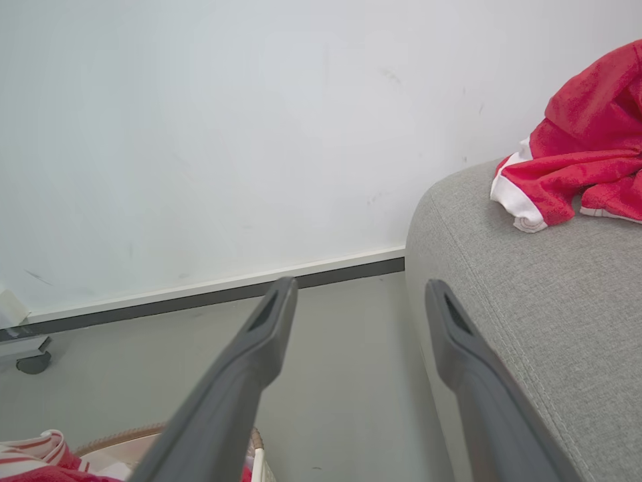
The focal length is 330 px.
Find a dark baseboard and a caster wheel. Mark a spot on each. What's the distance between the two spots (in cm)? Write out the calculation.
Dark baseboard: pixel (387, 266), depth ~ 79.7 cm
Caster wheel: pixel (31, 365), depth ~ 72.3 cm
Gap in the image plane ~ 86.5 cm
Depth gap = 79.7 - 72.3 = 7.4 cm
Distance = sqrt(gap in the image plane**2 + depth gap**2) = sqrt(86.5**2 + 7.4**2) = 86.8 cm
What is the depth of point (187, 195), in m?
0.663
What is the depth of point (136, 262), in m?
0.749
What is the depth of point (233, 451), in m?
0.065
